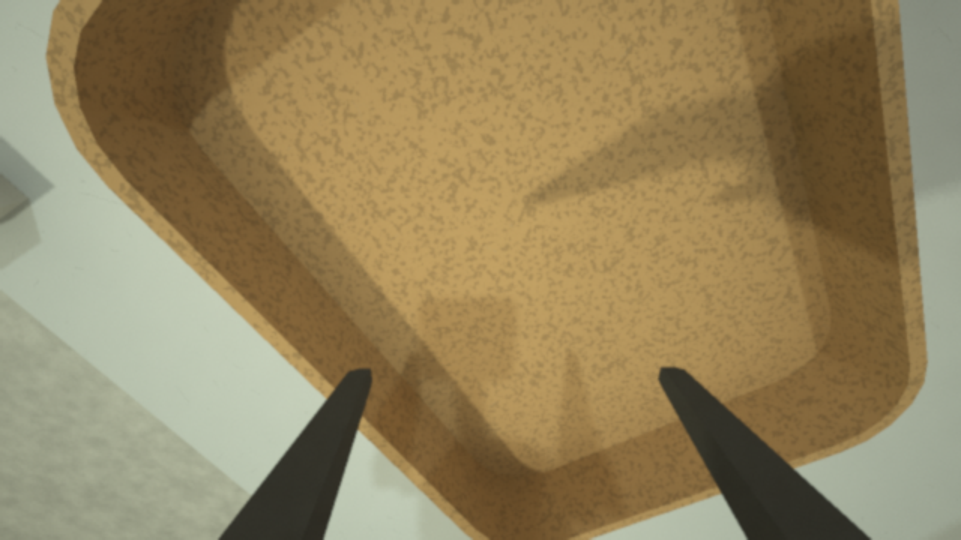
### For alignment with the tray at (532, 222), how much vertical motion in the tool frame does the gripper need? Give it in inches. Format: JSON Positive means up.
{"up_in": 0.4}

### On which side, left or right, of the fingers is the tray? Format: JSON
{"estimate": "right"}

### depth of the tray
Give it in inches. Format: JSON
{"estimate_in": 7.2}

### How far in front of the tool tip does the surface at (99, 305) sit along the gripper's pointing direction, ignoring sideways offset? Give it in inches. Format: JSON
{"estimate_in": 3.7}

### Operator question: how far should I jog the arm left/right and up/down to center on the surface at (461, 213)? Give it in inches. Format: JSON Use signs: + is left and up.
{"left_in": 0.6, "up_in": 0.5}

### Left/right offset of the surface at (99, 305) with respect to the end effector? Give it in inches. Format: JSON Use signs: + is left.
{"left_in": 7.5}

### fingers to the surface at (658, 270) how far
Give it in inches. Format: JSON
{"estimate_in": 4.8}

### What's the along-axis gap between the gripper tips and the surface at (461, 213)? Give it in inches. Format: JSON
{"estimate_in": 3.6}

